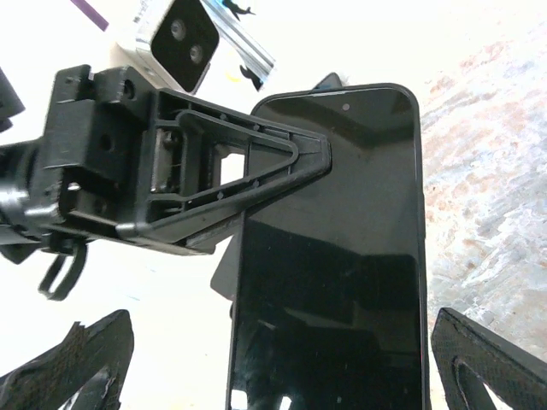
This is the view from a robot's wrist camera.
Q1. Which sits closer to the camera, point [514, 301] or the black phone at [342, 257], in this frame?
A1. the black phone at [342, 257]

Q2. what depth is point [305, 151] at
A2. 14 cm

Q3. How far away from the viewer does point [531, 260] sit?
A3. 20 cm

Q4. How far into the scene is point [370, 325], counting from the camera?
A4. 12 cm

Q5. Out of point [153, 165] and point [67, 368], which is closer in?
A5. point [67, 368]

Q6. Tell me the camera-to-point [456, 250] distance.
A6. 23 cm

